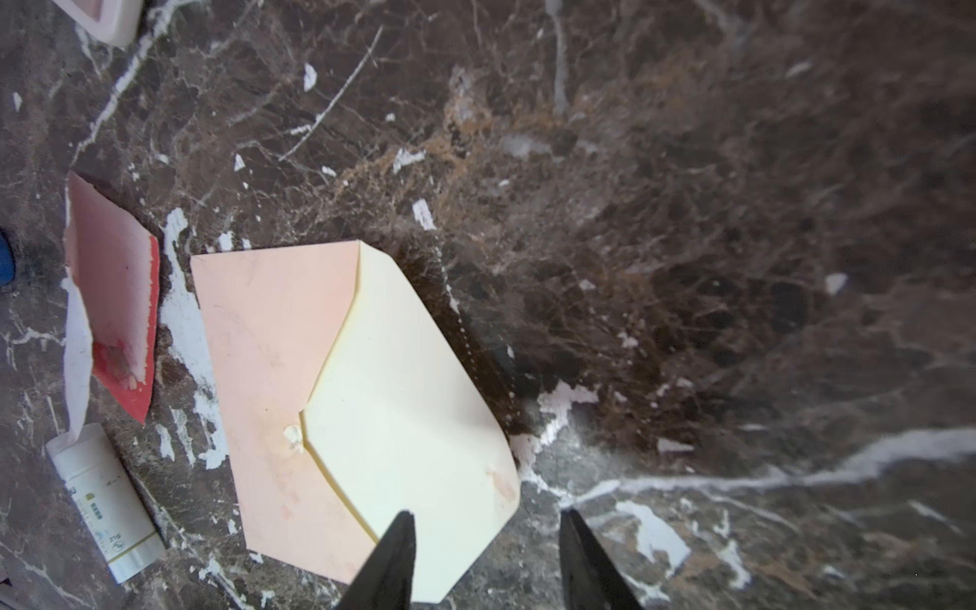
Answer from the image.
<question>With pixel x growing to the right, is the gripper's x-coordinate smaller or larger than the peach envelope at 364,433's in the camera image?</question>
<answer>larger</answer>
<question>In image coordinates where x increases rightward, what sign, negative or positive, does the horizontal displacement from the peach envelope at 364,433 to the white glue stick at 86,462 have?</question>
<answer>negative</answer>
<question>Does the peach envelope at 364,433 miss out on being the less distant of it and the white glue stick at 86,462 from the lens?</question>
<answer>no</answer>
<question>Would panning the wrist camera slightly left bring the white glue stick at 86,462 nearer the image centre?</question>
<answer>yes</answer>
